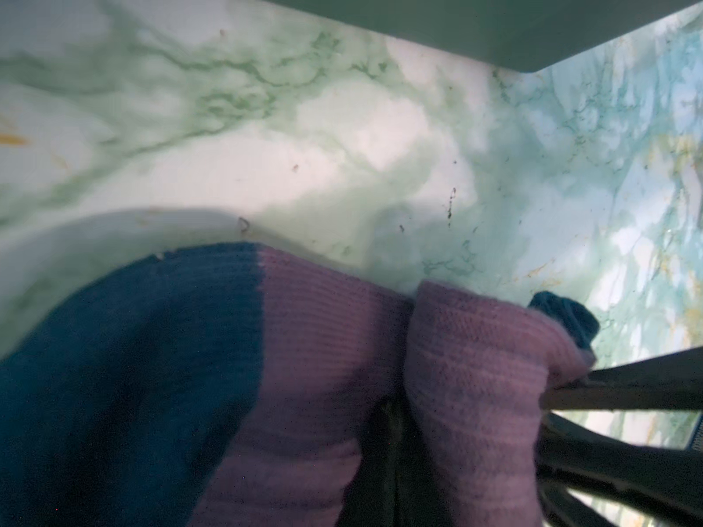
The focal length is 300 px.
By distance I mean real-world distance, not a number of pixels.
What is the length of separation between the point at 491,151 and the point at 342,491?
0.420 ft

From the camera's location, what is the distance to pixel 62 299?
0.069 metres

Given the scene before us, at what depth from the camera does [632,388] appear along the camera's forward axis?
0.076 meters

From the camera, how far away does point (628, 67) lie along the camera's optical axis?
18.1cm

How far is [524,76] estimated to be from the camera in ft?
0.422

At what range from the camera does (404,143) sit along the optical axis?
0.101 m

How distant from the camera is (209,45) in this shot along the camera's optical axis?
75 mm

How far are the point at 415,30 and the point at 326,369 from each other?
0.101 metres

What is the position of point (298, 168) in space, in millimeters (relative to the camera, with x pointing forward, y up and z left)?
(86, 26, 14)

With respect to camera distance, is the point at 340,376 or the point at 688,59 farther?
the point at 688,59

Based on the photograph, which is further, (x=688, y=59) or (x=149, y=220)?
(x=688, y=59)

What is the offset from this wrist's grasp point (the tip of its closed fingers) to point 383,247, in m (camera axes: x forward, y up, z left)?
(0.003, 0.050, 0.001)

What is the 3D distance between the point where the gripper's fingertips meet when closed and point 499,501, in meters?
0.038

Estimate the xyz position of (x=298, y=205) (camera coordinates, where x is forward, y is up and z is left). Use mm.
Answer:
(87, 16, 14)

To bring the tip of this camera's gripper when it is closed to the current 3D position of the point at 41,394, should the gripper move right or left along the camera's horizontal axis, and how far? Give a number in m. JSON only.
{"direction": "left", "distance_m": 0.066}

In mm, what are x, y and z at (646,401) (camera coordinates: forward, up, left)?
(75, -37, -83)

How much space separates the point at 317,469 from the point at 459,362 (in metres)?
0.048

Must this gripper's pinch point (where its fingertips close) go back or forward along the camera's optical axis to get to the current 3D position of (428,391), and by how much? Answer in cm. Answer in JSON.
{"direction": "back", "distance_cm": 2.3}

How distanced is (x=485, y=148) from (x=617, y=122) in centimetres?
14.4

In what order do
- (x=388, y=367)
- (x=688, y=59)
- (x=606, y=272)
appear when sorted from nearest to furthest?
(x=388, y=367), (x=606, y=272), (x=688, y=59)

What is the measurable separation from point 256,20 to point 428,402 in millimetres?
103

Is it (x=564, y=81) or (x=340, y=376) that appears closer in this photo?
(x=340, y=376)

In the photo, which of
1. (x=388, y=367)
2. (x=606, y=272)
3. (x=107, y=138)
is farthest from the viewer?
(x=606, y=272)

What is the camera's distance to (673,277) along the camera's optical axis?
233 millimetres

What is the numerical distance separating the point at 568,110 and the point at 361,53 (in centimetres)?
13.2

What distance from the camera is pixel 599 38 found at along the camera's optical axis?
0.092 m

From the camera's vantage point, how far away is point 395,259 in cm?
10.2
